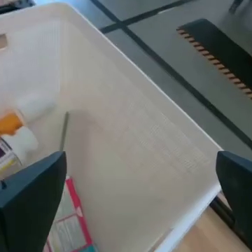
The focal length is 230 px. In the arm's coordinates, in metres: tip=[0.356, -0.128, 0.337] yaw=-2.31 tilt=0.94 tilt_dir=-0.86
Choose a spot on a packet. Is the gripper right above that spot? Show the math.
Packet: pixel (68, 224)
Spot straight below the gripper: (100, 240)
Gap right in the image: about -0.056 m
Gap up in the image: about 0.020 m
Image right, in the arm's axes = (cos(yaw), sin(yaw)) = (cos(-2.31), sin(-2.31)) = (-0.674, -0.739)
Image up, in the arm's axes = (-sin(yaw), cos(yaw)) = (0.739, -0.674)
Move = gap right * image right + gap up * image up = -0.056 * (-0.674, -0.739) + 0.020 * (0.739, -0.674) = (0.053, 0.028) m
Target = tip + move = (0.356, -0.128) + (0.053, 0.028) = (0.409, -0.100) m
Length of the move = sqrt(0.053^2 + 0.028^2) = 0.060 m
Lined up (within 0.02 m)? 0.060 >= 0.02, so no
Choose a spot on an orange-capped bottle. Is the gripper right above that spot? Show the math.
Orange-capped bottle: pixel (7, 124)
Spot straight below the gripper: (100, 240)
Gap right in the image: about -0.193 m
Gap up in the image: about 0.189 m
Image right, in the arm's axes = (cos(yaw), sin(yaw)) = (cos(-2.31), sin(-2.31)) = (-0.674, -0.739)
Image up, in the arm's axes = (-sin(yaw), cos(yaw)) = (0.739, -0.674)
Move = gap right * image right + gap up * image up = -0.193 * (-0.674, -0.739) + 0.189 * (0.739, -0.674) = (0.270, 0.015) m
Target = tip + move = (0.356, -0.128) + (0.270, 0.015) = (0.626, -0.113) m
Length of the move = sqrt(0.270^2 + 0.015^2) = 0.270 m
Lined up (within 0.02 m)? 0.270 >= 0.02, so no
